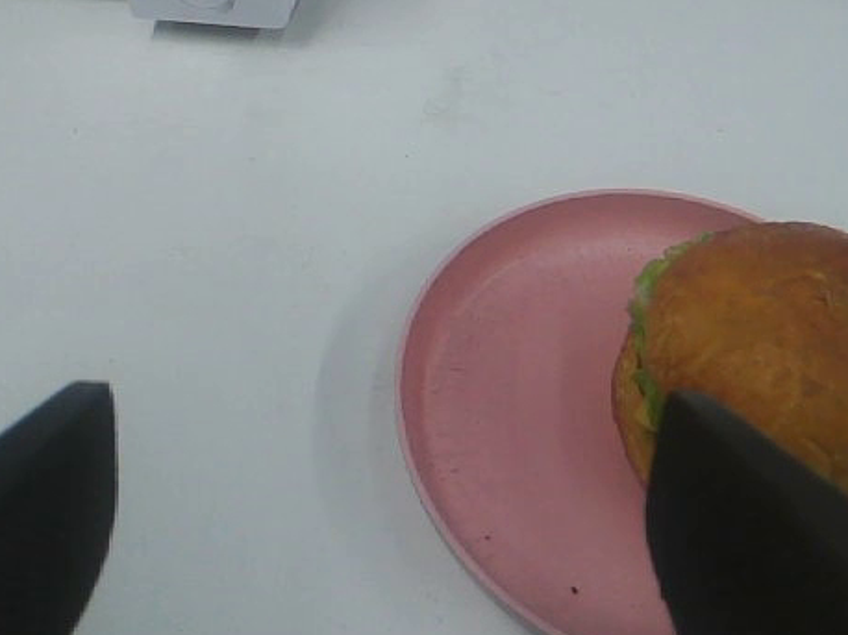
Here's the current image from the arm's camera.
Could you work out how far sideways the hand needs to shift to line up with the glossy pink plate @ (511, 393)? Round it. Right by 5 centimetres.
